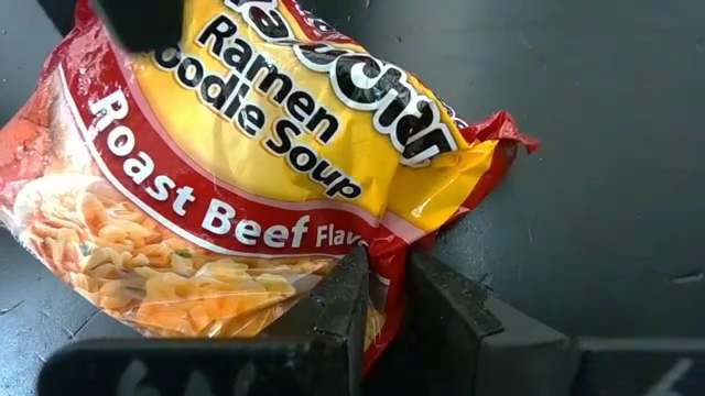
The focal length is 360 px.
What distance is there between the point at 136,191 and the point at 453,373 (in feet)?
0.27

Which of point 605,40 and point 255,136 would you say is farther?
point 605,40

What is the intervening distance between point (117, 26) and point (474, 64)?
0.10 m

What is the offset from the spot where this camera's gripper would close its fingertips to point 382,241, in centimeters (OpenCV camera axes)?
(-0.2, -0.8, -0.9)

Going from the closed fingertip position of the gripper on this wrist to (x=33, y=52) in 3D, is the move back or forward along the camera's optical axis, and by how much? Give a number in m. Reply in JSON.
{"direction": "forward", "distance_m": 0.035}

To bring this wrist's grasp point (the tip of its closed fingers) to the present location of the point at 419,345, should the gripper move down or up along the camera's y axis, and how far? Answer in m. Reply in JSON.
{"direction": "down", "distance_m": 0.023}

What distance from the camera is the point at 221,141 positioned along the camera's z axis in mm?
87

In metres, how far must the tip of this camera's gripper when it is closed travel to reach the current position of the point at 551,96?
0.07

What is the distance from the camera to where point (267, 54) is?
86 mm

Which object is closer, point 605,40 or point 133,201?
point 133,201

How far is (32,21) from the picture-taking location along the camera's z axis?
0.485 feet

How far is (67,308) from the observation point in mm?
118

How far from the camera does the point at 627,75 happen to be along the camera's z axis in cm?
11.0

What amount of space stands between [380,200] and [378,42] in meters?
0.06

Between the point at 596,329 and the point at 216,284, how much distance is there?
0.10m

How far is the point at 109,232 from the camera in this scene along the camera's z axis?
8.7 cm

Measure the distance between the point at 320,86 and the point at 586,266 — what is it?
0.09 metres

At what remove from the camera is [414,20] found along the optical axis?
12.4 centimetres

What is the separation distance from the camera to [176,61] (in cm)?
8.4

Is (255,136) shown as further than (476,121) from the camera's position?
No

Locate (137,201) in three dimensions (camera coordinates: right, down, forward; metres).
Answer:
(-0.054, 0.000, 0.088)

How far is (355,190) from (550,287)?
0.201 feet

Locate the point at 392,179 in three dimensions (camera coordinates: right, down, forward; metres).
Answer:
(0.010, -0.006, 0.098)

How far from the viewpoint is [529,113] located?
0.11 meters

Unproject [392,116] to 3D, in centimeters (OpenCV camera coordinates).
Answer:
(1.0, -2.2, 9.2)
